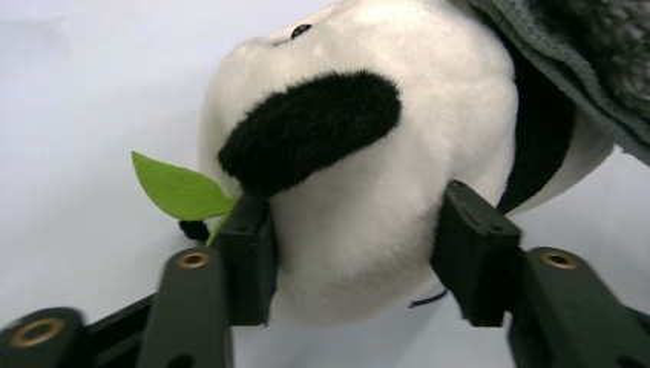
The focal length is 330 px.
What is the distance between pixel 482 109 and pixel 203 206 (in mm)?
98

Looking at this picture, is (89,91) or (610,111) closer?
(610,111)

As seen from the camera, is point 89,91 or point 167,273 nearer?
point 167,273

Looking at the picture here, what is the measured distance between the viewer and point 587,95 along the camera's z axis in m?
0.114

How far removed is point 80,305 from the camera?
135 mm

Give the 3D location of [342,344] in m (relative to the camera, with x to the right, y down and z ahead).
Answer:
(0.009, 0.078, 0.161)

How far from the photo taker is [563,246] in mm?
264

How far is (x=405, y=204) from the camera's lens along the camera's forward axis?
0.282ft

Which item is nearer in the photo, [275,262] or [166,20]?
[275,262]

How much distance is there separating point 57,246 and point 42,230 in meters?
0.011

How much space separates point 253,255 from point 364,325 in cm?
11.8

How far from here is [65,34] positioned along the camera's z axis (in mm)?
221

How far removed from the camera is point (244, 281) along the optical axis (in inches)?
2.95

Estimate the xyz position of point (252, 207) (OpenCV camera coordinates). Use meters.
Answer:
(-0.018, 0.006, 0.085)

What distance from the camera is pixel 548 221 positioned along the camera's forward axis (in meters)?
0.277

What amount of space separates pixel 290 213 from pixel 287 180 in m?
0.013

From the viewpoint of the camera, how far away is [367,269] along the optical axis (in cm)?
9.0

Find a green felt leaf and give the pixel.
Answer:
[180, 190]
